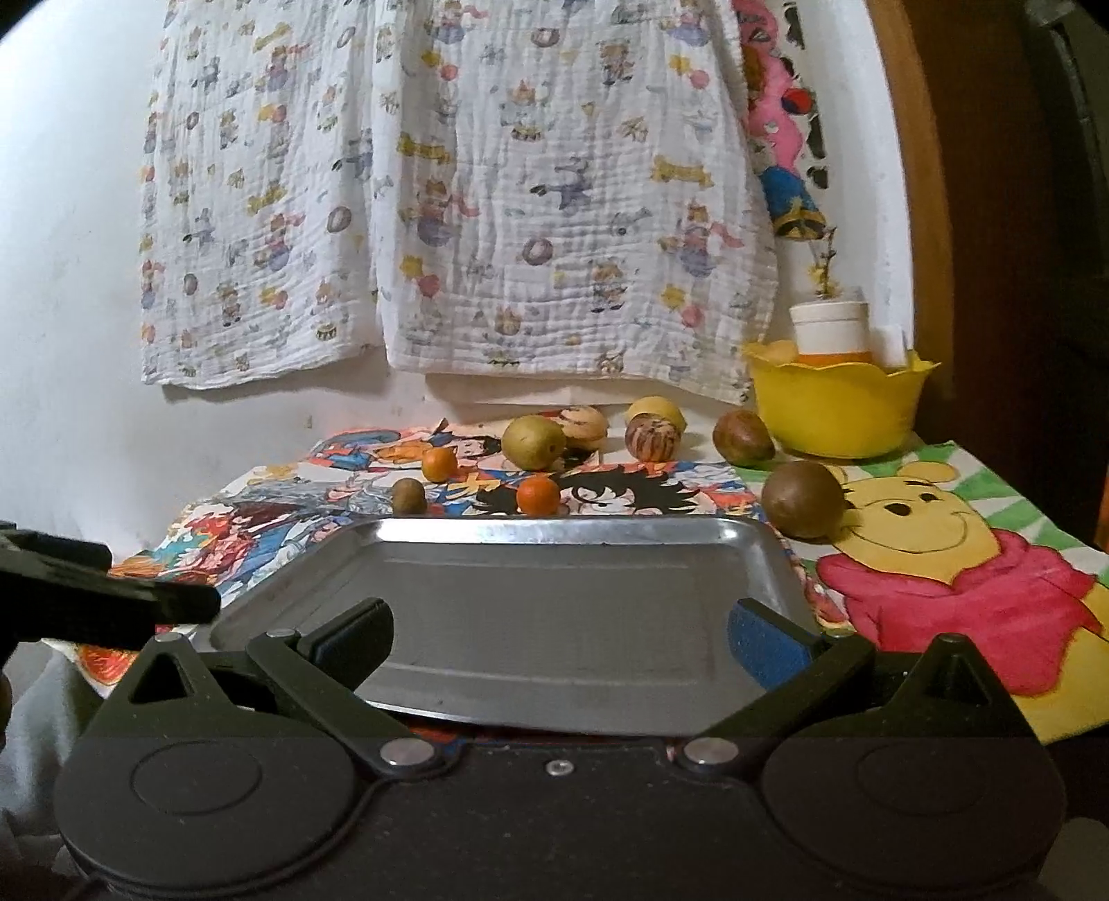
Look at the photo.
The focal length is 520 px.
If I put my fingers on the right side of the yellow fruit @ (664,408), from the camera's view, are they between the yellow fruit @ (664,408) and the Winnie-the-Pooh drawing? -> yes
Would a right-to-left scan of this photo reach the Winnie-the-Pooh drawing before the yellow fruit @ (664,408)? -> yes
